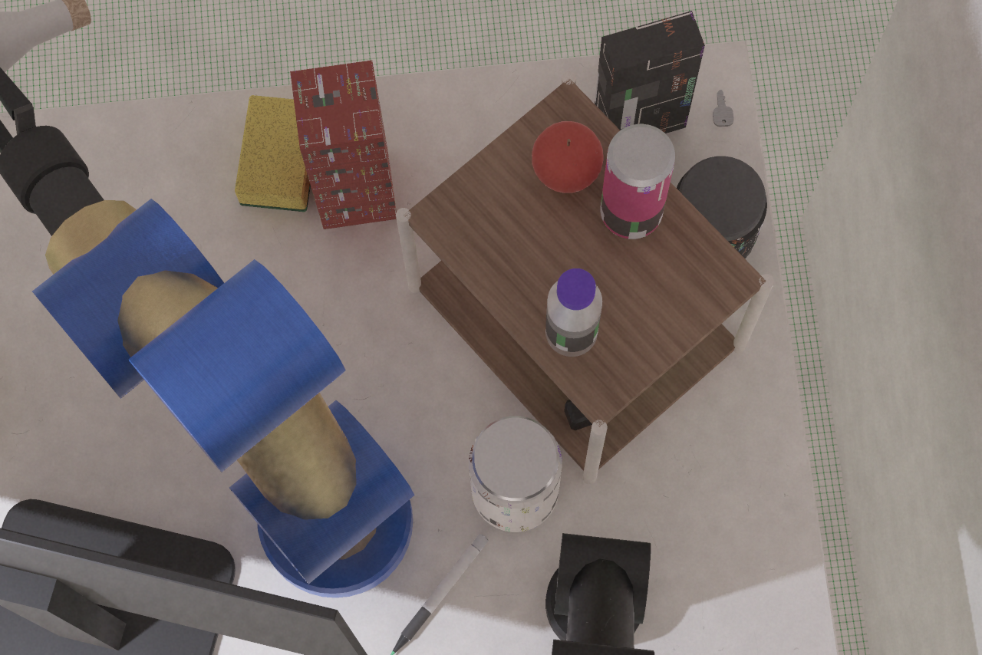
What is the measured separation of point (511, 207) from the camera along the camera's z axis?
1601mm

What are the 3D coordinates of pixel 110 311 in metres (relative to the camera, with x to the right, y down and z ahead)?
(-0.285, -0.012, 1.406)

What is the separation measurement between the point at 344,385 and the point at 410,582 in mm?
197

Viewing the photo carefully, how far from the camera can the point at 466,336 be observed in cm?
177.0

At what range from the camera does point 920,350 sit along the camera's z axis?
188.9 cm

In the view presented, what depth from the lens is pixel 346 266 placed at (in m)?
1.804

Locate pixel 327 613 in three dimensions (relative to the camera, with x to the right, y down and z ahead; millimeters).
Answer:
(-109, 192, 1263)

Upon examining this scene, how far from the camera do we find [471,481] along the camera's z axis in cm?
164.0

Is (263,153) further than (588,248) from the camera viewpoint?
Yes

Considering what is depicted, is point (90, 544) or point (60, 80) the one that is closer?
point (90, 544)

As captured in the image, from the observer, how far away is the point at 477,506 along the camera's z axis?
1706mm

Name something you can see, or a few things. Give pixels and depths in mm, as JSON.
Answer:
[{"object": "can", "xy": [637, 180], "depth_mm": 1464}, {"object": "sponge", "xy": [271, 157], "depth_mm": 1797}]

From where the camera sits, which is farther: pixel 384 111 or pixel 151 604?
pixel 384 111

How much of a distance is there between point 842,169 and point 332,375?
0.984m

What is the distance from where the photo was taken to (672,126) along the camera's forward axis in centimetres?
182.6

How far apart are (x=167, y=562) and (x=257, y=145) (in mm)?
404

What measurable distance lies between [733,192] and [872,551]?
0.670m

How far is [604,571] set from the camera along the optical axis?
59.10 inches
